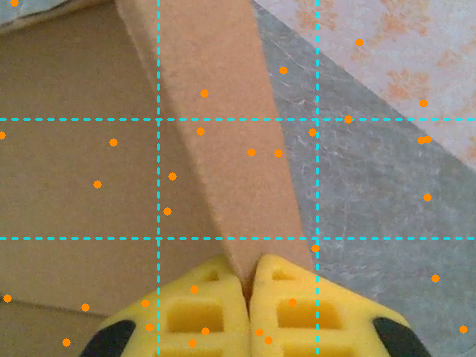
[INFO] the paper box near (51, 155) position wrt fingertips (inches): left: 3.0, up: 0.0, forward: 2.3
